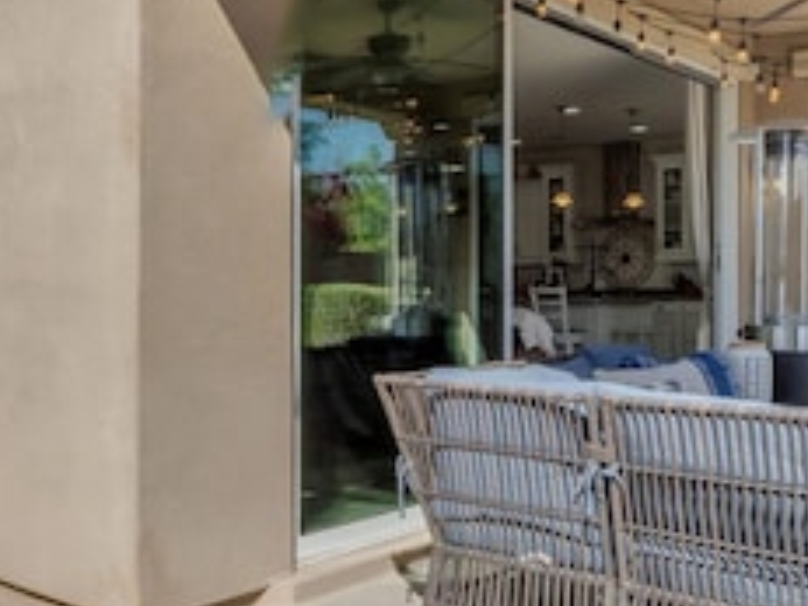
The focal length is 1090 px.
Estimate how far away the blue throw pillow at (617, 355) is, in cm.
510.5
